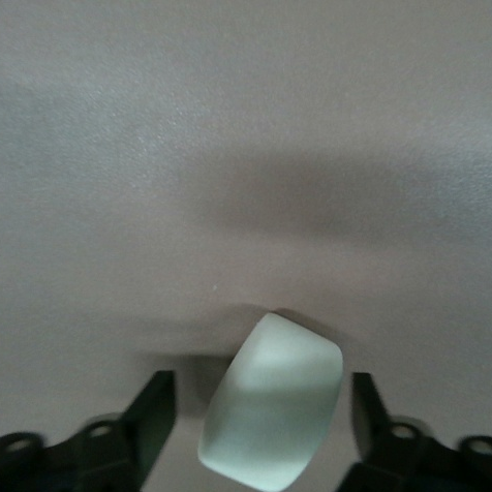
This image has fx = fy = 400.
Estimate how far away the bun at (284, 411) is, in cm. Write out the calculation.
Real size ≈ 4.3 cm
Opposite edges: (221, 380), (327, 433)
Size in the image = √((327 - 221)² + (433 - 380)²) = 119 px
Distance = focal length · real size / size in the image = 400 · 4.3 / 119 = 14.5 cm
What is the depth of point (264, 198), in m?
0.146
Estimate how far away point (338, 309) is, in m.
0.156
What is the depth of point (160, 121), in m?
0.139
